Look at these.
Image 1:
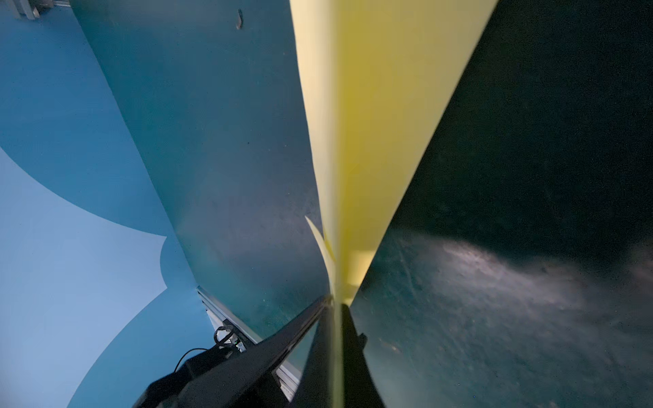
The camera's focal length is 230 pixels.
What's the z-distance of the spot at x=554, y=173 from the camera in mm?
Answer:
69 millimetres
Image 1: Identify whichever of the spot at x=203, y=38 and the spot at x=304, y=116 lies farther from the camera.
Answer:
the spot at x=203, y=38
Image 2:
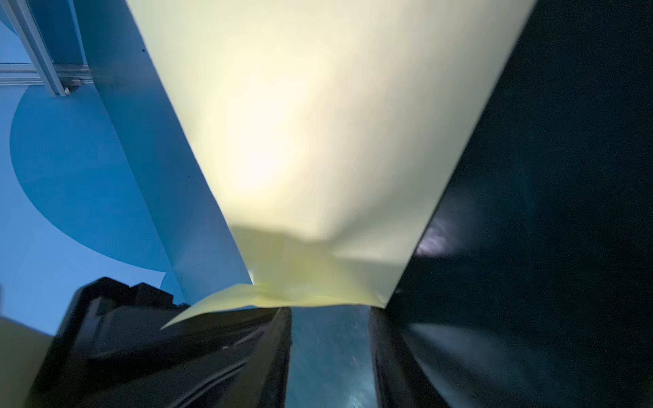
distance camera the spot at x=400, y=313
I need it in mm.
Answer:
83 millimetres
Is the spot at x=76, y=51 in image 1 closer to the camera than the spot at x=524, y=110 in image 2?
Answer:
no
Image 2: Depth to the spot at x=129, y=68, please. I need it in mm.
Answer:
278 millimetres
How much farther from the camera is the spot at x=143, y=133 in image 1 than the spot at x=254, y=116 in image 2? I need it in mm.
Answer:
390 millimetres
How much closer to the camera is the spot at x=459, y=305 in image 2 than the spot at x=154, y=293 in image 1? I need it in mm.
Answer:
531 millimetres
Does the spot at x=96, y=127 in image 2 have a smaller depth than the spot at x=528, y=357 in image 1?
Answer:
no
